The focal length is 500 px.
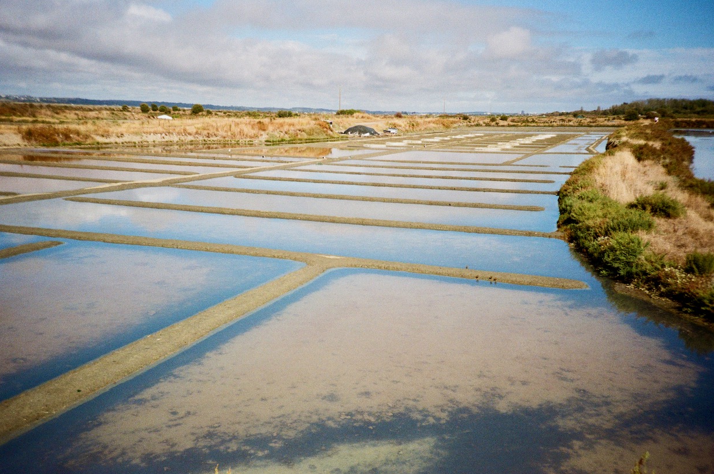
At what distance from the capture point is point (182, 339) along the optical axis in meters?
5.23

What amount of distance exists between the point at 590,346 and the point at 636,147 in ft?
74.2

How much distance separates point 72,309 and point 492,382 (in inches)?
191

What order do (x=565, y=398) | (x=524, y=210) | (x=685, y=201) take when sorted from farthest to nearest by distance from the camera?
(x=524, y=210) → (x=685, y=201) → (x=565, y=398)

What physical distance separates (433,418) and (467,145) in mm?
35963

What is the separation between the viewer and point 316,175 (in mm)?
19473

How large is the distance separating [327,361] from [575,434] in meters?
2.21

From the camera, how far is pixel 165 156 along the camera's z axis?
84.4 feet

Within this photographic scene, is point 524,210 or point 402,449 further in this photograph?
point 524,210

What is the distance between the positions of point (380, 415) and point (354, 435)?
332 mm

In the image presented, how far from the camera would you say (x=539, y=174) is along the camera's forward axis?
2071 centimetres

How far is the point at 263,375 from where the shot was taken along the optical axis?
179 inches

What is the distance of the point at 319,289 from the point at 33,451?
3.91m

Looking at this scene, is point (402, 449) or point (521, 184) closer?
point (402, 449)

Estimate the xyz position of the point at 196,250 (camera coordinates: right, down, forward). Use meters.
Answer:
(-2.81, 0.23, 8.69)

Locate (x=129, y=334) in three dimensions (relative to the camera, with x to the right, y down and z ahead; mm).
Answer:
(-2445, 1047, 5349)

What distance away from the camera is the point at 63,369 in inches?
181

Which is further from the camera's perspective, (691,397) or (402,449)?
(691,397)

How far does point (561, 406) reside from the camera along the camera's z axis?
4.14 meters

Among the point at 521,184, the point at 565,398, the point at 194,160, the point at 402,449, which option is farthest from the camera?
the point at 194,160

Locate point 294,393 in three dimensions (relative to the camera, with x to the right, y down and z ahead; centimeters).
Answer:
(-53, 133, 423)

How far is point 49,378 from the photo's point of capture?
14.6ft

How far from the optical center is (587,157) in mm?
26893
